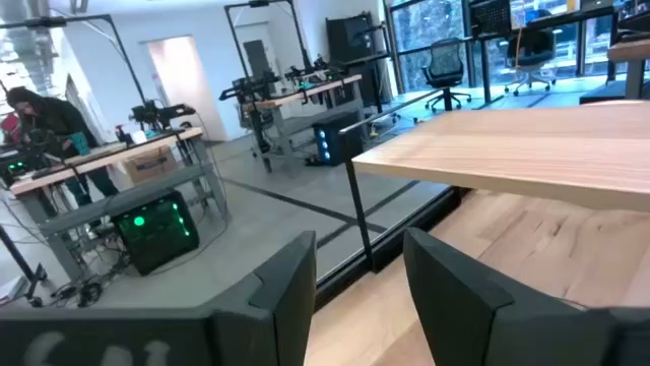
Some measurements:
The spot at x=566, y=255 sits 0.3 meters from the camera.
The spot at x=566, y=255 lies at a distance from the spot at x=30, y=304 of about 3.1 meters.
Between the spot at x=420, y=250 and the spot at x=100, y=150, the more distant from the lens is the spot at x=100, y=150.
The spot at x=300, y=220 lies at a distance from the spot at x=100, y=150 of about 1.6 meters.
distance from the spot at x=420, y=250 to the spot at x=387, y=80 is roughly 5.4 meters
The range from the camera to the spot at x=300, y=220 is 2.6 meters.
